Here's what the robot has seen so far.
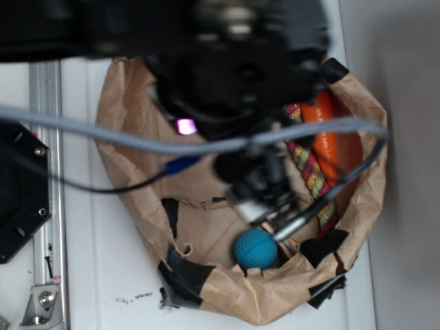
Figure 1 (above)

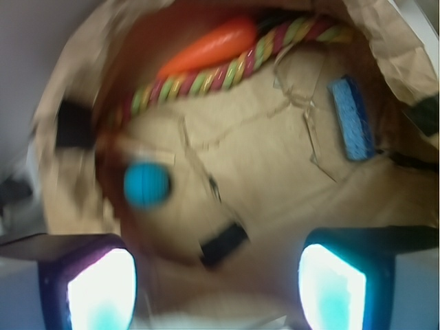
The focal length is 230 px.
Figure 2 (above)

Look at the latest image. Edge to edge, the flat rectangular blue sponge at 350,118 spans 21 millimetres.
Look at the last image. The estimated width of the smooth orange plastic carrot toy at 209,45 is 25 millimetres.
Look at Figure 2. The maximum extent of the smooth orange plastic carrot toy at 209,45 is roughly 92 millimetres.
